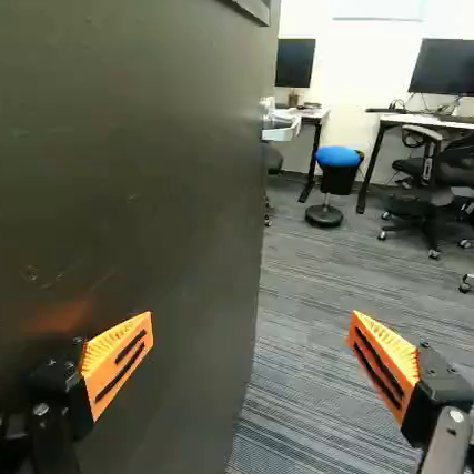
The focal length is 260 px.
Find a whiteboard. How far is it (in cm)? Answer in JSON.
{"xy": [357, 0], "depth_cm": 216.3}
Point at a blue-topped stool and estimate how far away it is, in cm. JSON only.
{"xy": [338, 161], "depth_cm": 187.7}
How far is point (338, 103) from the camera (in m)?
2.58
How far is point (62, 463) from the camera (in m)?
0.09
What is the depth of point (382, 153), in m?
2.64
